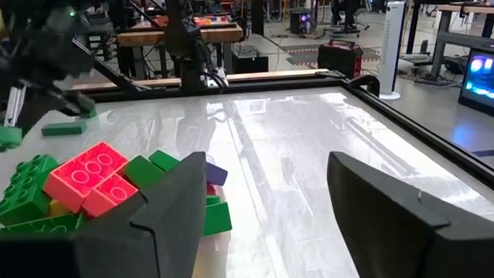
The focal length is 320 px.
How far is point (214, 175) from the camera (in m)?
0.280
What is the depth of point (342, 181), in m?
0.095
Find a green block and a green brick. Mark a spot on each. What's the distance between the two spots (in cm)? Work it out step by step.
Green block: pixel (24, 203), depth ≈ 24.7 cm
Green brick: pixel (143, 172), depth ≈ 26.4 cm
Gap in the image plane ≈ 9.1 cm
Depth gap = 26.4 − 24.7 = 1.7 cm
Distance = √(gap in the image plane² + depth gap²) = √(9.1² + 1.7²) = 9.3 cm
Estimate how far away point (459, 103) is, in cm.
286.2
